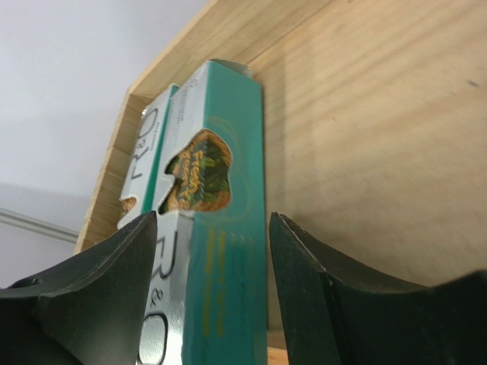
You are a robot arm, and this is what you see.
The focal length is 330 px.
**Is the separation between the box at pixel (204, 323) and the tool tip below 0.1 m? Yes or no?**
Yes.

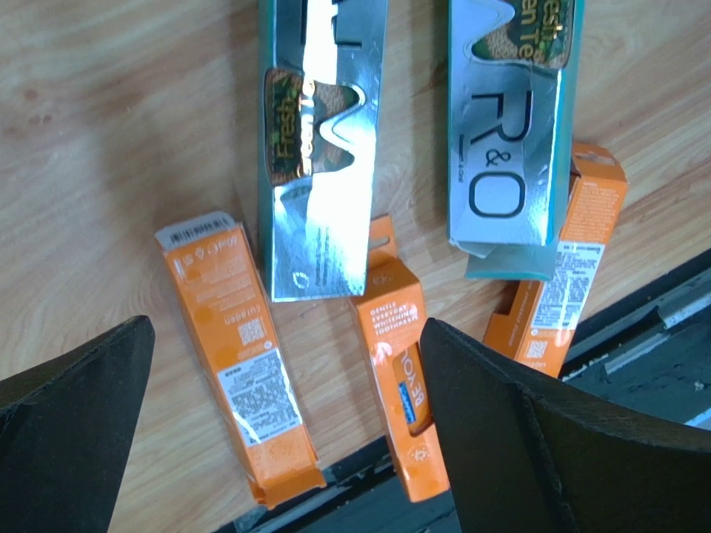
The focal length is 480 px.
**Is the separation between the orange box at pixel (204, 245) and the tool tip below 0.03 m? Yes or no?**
No.

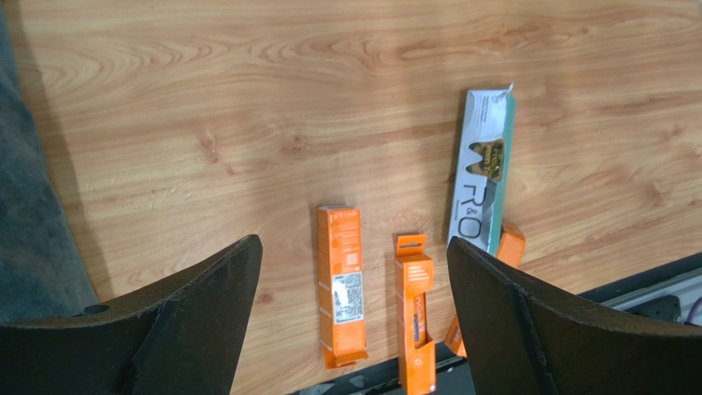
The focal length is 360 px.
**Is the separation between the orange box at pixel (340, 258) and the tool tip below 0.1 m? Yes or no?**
No.

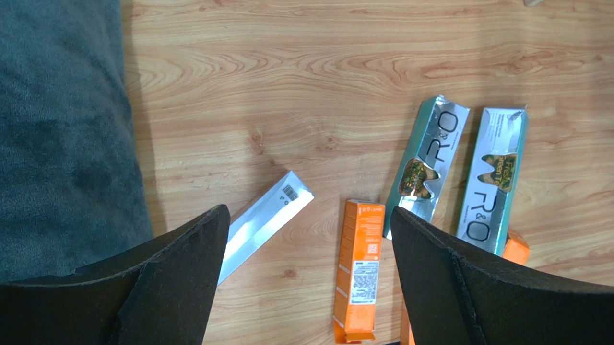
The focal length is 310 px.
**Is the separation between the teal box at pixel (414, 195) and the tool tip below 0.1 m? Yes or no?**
No.

